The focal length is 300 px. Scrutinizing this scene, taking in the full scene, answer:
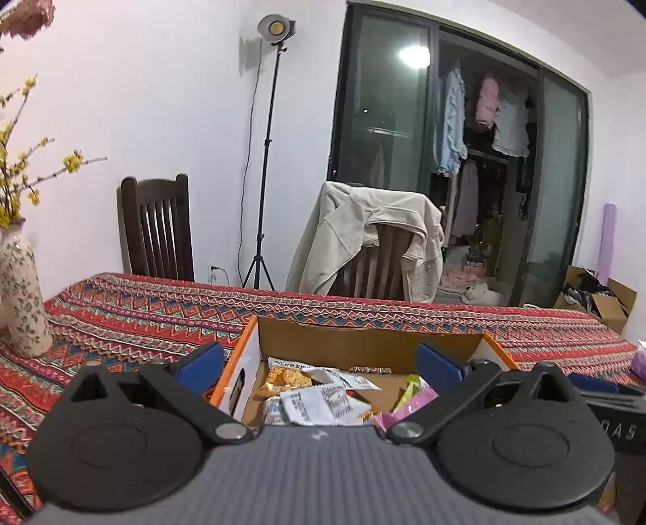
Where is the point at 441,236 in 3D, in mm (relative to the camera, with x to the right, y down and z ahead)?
(490, -132, 1156)

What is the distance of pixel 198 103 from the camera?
3.345 ft

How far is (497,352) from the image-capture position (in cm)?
33.8

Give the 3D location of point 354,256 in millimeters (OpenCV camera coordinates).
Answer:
(129, -47, 1153)

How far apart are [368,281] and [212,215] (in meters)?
0.79

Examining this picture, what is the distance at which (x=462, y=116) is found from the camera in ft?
7.25

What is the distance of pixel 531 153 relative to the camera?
7.890 ft

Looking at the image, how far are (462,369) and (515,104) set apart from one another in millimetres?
3358

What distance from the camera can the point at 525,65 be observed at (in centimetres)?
165.2

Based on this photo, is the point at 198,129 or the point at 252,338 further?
the point at 198,129

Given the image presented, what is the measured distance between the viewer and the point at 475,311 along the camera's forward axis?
63.1cm

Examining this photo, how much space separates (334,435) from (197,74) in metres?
1.31

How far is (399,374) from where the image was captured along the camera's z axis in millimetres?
392

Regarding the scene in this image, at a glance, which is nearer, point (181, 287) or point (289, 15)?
point (181, 287)

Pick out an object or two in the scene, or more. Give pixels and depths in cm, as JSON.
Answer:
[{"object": "snack-filled box", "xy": [363, 341], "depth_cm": 38.3}, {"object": "table", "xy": [133, 319], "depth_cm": 43.7}]

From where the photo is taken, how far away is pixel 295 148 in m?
1.70

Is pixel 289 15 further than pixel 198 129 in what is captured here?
Yes

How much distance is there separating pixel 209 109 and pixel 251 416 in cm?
127.7
